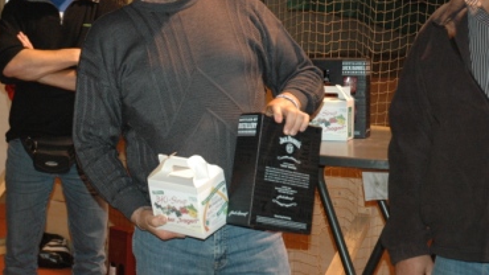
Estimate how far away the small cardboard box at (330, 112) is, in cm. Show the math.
Opposite edges: (336, 84), (336, 141)
Real span ≈ 19.5 cm
Apparent span = 141 - 84 = 57 px
Focal length ≈ 990 px
Depth = focal length * real span / apparent span = 990 * 19.5 / 57 = 338.7 cm
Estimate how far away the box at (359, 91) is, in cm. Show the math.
Opposite edges: (355, 58), (355, 138)
Real span ≈ 28.5 cm
Apparent span = 138 - 58 = 80 px
Depth = focal length * real span / apparent span = 990 * 28.5 / 80 = 352.7 cm
